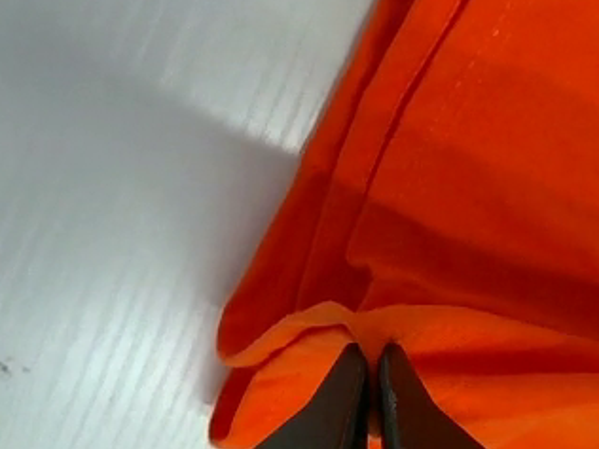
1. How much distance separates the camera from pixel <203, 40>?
Roughly 20.7 cm
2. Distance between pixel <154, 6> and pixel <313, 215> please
Roughly 7.1 cm
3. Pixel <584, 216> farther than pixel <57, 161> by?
Roughly 3.2 cm
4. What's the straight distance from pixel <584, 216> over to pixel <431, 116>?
Roughly 6.6 cm
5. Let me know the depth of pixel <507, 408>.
Roughly 23.2 cm
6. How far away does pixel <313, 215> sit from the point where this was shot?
Roughly 22.3 cm
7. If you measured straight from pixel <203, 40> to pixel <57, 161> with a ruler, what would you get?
Roughly 5.1 cm
